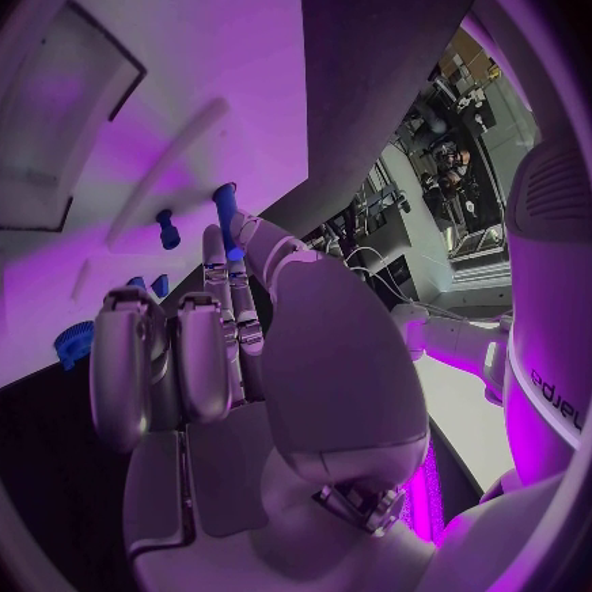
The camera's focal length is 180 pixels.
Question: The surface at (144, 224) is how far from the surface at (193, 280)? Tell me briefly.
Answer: Looks like 20.0 centimetres.

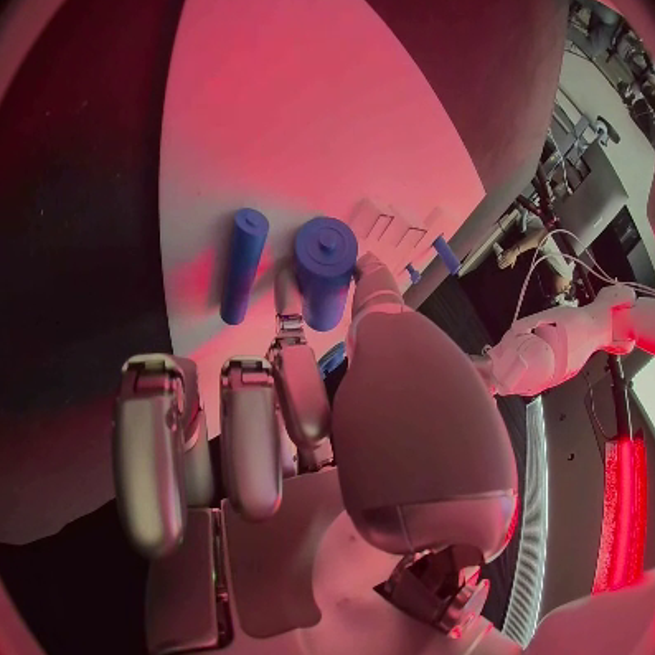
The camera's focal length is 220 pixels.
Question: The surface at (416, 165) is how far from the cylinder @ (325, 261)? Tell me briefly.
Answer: Looks like 9.1 centimetres.

